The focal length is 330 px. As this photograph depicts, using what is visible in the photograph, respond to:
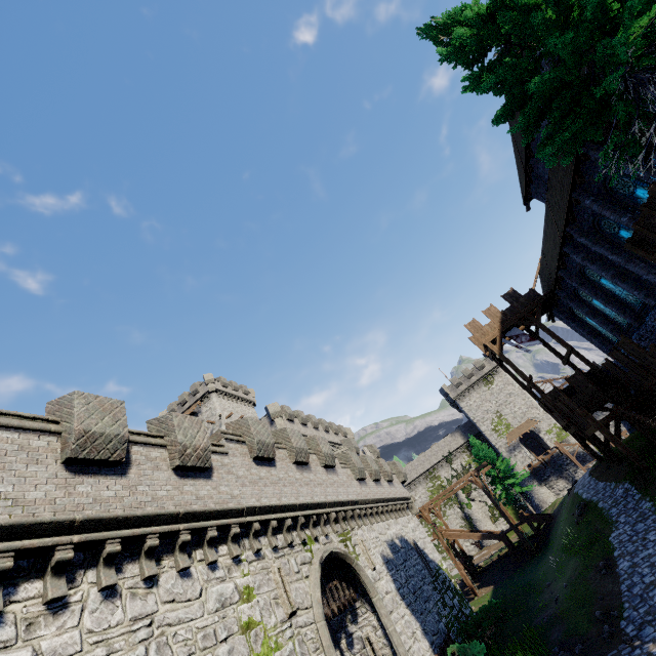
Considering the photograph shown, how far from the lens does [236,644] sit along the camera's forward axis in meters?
8.48

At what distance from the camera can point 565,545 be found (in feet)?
60.3

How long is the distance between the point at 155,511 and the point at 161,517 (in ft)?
0.81

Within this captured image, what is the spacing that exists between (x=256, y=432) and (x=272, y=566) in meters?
4.86

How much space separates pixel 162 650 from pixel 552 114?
57.1 ft

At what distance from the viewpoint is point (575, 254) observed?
2111cm

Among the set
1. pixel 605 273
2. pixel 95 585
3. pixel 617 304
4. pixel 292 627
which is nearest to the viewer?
pixel 95 585

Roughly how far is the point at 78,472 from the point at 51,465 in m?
0.57

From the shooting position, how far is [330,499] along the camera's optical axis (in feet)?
54.3

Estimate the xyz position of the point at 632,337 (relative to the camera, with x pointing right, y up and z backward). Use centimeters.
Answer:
(2083, -67, -2241)

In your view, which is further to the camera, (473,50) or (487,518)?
(487,518)

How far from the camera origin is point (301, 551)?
1291 centimetres

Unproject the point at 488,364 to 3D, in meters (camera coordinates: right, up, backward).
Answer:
(28.50, -6.47, -58.28)

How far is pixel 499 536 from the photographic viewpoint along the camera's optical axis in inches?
1187

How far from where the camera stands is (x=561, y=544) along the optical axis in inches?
822

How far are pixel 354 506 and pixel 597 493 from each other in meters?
14.8

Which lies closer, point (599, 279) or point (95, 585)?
point (95, 585)

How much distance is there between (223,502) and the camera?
1071 centimetres

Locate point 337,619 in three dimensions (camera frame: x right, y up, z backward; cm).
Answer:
(45, -1347, -1515)

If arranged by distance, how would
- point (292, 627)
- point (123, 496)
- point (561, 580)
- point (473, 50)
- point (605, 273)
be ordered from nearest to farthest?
point (123, 496) < point (292, 627) < point (473, 50) < point (561, 580) < point (605, 273)

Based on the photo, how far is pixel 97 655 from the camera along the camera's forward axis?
625 cm

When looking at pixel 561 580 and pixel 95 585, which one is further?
pixel 561 580

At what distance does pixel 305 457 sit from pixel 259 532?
16.8 ft
